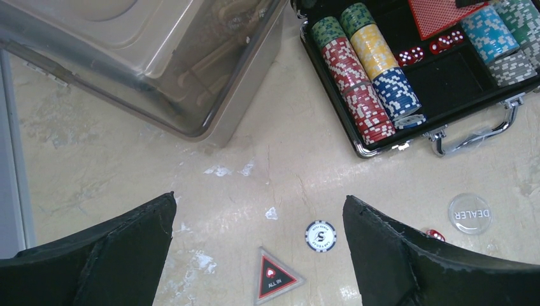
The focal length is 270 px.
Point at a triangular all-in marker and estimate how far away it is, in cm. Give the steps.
Pixel: (280, 280)
Endpoints: (258, 276), (304, 280)
Size in pixels = √((304 - 258)² + (280 - 276)²) = 46 px
Physical size ≈ 5.9 cm
Depth = focal length × physical size / size in pixels = 270 × 5.9 / 46 = 34.6 cm
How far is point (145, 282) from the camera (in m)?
0.110
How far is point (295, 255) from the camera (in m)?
0.356
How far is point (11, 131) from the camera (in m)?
0.428
